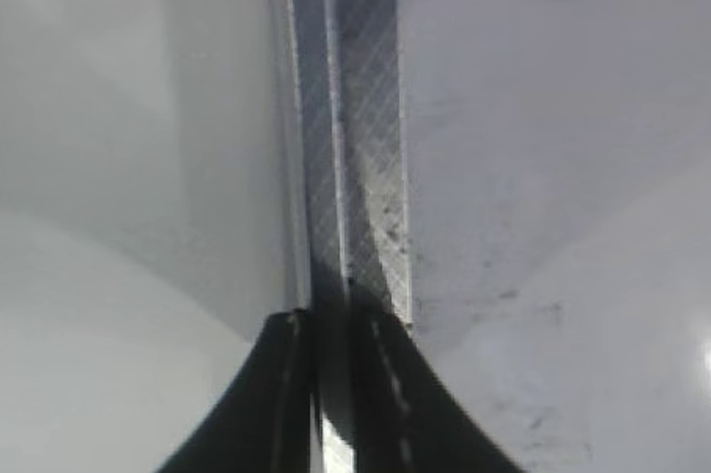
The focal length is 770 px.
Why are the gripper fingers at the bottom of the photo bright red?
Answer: They aren't bright red; the gripper fingers are dark, close to black.
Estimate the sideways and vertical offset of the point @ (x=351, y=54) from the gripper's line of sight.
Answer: 2 mm to the right and 49 mm up
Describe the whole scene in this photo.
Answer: A close-up, slightly blurry view shows dark gripper fingers at the bottom, near a narrow grey strip with a fine crosshatched texture. Smooth pale grey surfaces lie on both sides of the strip, with soft shadows across them. The surface on the right has some small dark marks.
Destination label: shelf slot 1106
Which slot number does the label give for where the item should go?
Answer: Slot 1106
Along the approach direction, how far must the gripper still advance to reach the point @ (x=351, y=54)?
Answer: 5 mm
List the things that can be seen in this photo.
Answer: Dark gripper fingers, a textured grey strip, and smooth pale grey surfaces are in view.
